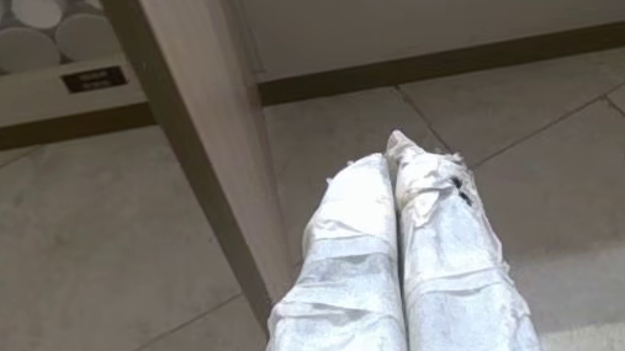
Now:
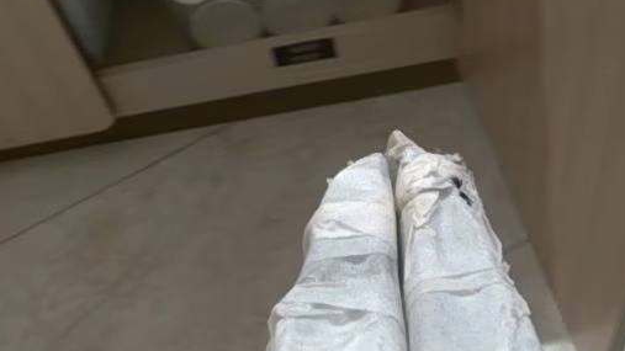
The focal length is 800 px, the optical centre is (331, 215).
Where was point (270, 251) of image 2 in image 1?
[54, 272]
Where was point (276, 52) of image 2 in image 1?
[66, 79]
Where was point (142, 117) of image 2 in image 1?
out of view
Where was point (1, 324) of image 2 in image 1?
out of view
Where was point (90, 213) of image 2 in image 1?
out of view
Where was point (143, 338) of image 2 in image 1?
out of view
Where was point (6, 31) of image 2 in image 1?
out of view
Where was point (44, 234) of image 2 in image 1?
out of view
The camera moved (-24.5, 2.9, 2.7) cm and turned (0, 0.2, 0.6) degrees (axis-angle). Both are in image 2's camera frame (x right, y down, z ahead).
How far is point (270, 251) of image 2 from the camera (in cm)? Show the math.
Match in image 1: (54, 272)
Lens distortion: small
With the camera's turn undone = (54, 272) rotated by (0, -0.2, -0.6) degrees = (51, 275)
Disparity in x = 51 - 270 = -219 px
Pixels from centre = 51 - 331 = -280 px
Depth = (focal length × move right - pixels from centre × move ahead) / disparity = (800 × (-24.5) - (-280) × 2.7) / (-219) = (-19600 - (-756)) / (-219) = -18844 / (-219) = 86.0 cm
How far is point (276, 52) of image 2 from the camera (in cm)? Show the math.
Match in image 1: (66, 79)
Lens distortion: small
With the camera's turn undone = (66, 79) rotated by (0, -0.2, -0.6) degrees = (61, 82)
Disparity in x = 61 - 276 = -215 px
Pixels from centre = 61 - 331 = -270 px
Depth = (focal length × move right - pixels from centre × move ahead) / disparity = (800 × (-24.5) - (-270) × 2.7) / (-215) = (-19600 - (-729)) / (-215) = -18871 / (-215) = 87.8 cm
